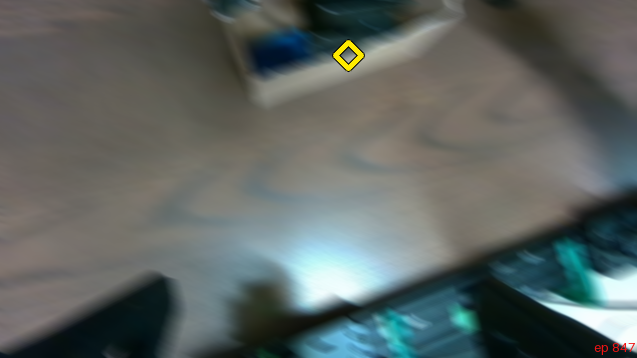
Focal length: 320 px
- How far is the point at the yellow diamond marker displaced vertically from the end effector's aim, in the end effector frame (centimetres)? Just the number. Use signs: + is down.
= -4.6
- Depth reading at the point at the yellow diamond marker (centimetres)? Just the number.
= 28.4
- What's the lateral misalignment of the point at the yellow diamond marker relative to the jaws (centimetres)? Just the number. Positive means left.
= -2.5
